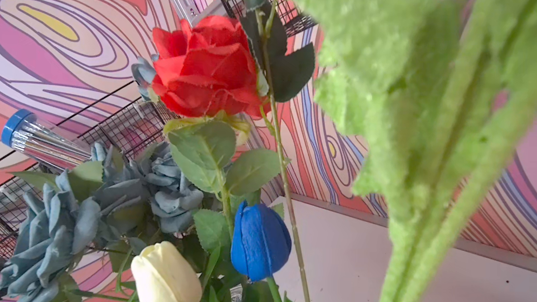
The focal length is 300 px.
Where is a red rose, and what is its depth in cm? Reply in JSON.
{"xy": [205, 64], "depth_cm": 18.0}
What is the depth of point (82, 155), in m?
0.542
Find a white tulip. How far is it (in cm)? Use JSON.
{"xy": [166, 278], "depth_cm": 17.6}
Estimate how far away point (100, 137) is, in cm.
62.8
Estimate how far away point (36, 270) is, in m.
0.204
